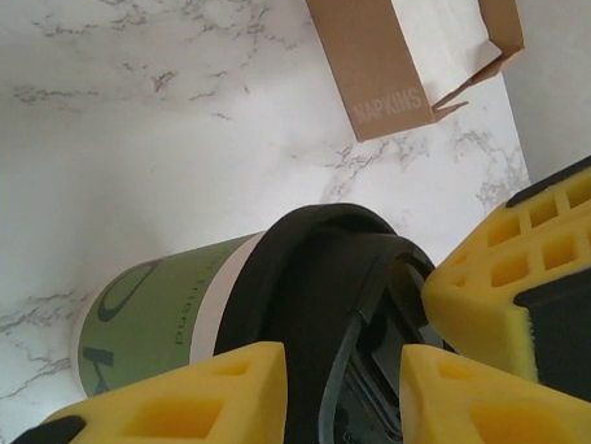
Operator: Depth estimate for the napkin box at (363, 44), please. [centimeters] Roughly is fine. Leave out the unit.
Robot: 30
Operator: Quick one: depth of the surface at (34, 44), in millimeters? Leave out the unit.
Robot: 196
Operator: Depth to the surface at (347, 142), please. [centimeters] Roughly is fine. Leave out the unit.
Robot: 33
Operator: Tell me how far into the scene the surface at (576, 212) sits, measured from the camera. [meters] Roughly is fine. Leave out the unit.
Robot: 0.12
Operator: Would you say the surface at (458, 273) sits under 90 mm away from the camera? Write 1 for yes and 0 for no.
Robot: 0
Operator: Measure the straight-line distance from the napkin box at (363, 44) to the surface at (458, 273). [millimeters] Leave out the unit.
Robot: 202
